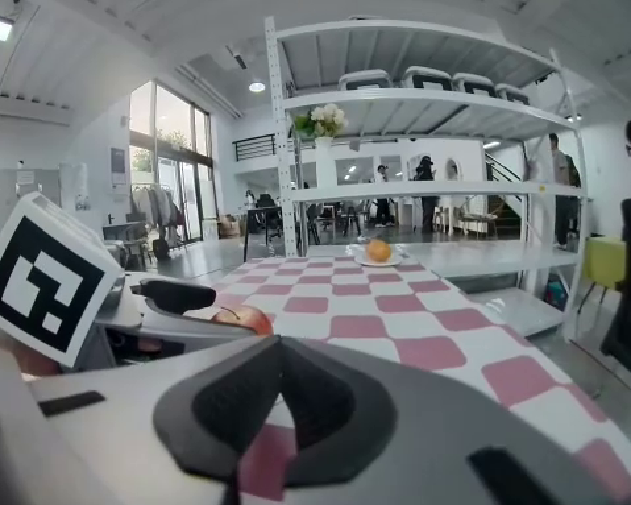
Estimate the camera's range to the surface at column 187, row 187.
443.8 cm.
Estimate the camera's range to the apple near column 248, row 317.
20.6 cm.
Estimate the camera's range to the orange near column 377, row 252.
61.1 cm.
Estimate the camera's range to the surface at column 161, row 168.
350.8 cm.
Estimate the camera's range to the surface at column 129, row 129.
229.8 cm.
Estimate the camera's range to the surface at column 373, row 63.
97.6 cm.
